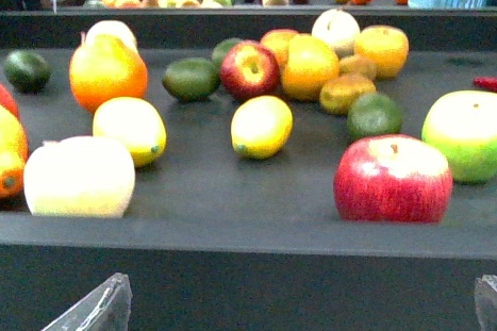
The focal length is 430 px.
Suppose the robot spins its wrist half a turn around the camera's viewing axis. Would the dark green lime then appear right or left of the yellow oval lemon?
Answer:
left
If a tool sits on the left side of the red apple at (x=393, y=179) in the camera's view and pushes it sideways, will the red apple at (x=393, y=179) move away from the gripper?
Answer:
yes
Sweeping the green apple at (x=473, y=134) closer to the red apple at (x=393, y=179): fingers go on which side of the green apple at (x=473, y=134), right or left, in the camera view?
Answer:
right
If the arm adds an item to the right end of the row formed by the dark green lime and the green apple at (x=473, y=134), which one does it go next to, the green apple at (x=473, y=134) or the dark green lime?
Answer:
the green apple
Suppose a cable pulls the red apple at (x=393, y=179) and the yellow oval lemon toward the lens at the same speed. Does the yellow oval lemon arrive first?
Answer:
no
